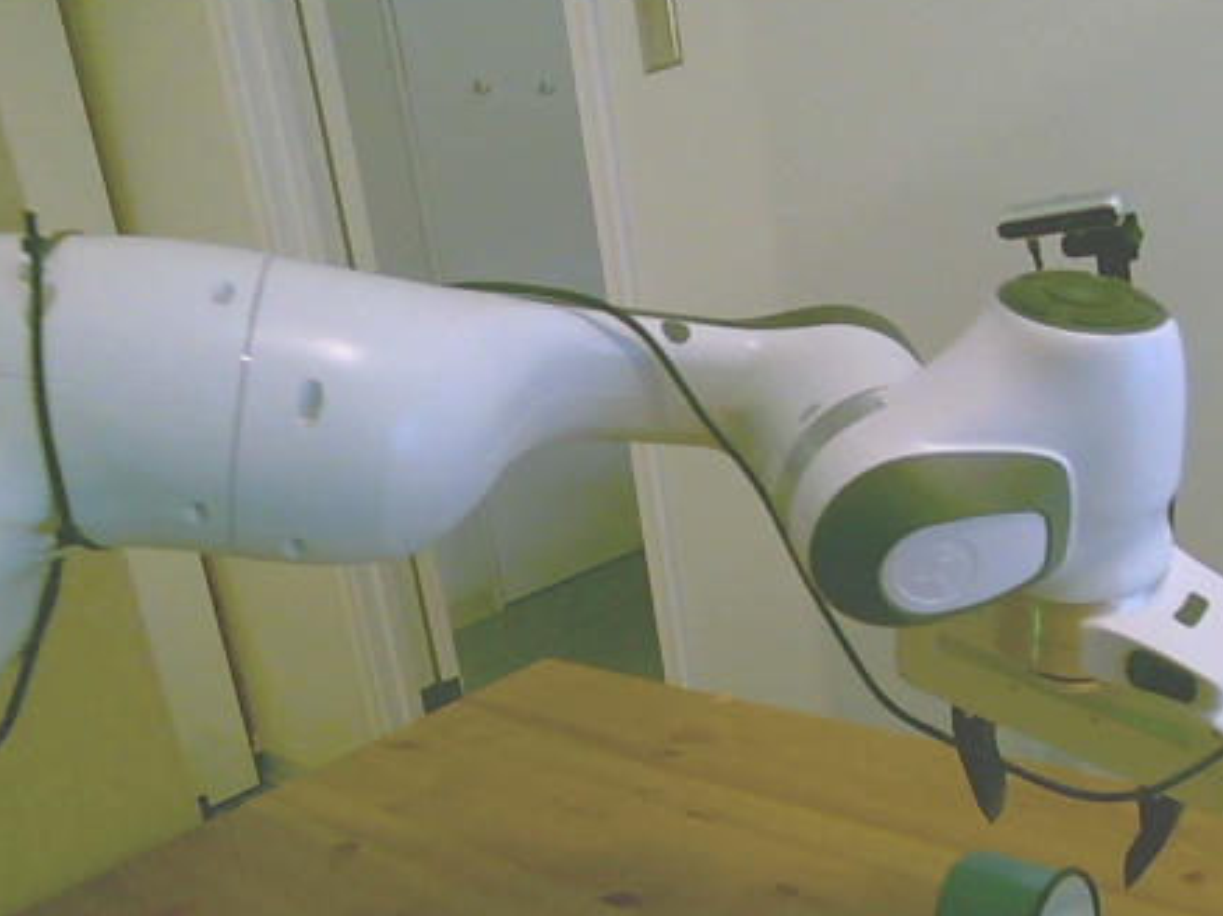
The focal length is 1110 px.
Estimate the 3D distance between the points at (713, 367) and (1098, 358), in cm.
17.3
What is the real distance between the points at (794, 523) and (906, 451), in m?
0.060
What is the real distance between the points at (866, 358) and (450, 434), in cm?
20.1
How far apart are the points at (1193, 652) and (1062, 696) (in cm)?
8.9
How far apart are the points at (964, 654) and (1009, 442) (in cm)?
18.5
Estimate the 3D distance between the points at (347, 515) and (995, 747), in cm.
40.5
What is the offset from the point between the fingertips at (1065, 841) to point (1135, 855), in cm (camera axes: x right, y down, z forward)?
2.1, -0.6, -5.1
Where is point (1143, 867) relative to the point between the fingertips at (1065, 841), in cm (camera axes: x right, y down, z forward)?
2.6, 0.0, -5.0
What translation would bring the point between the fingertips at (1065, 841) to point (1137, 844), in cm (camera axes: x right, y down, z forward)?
2.1, -1.4, -5.7
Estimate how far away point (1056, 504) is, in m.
0.442
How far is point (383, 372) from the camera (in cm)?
36.5
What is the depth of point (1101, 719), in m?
0.551
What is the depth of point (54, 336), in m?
0.339
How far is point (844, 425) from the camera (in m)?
0.458
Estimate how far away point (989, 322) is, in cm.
44.7
